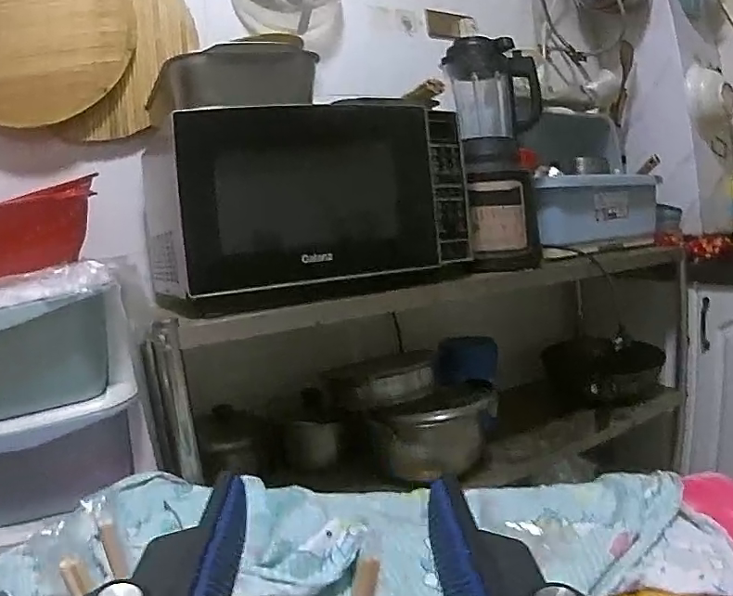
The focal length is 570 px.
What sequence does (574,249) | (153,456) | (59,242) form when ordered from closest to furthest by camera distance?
1. (59,242)
2. (153,456)
3. (574,249)

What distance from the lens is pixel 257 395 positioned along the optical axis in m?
1.132

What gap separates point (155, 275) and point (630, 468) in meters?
1.235

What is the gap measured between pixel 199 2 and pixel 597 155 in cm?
99.0

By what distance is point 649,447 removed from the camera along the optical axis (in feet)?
4.392

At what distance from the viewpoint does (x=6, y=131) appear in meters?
0.882

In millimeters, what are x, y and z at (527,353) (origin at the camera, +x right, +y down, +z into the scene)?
(428, 141, 1468)

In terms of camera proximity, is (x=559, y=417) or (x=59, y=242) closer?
(x=59, y=242)

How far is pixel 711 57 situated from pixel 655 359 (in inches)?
41.23

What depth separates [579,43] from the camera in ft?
5.086

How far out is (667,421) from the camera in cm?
129.0

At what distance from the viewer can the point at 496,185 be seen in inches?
38.29

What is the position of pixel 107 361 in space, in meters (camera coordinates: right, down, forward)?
(-0.361, 0.084, 0.733)

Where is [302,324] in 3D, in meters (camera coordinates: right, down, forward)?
(-0.088, 0.036, 0.772)

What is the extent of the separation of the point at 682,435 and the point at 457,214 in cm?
88.2

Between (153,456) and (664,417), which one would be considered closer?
(153,456)

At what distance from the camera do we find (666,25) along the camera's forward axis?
1392 mm

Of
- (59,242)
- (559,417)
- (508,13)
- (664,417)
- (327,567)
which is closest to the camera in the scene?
(327,567)

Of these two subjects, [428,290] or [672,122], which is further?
[672,122]

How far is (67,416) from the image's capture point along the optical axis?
2.168ft

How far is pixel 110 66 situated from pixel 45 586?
35.38 inches

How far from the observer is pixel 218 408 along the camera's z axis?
1.062 metres

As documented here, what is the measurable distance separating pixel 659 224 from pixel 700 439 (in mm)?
552
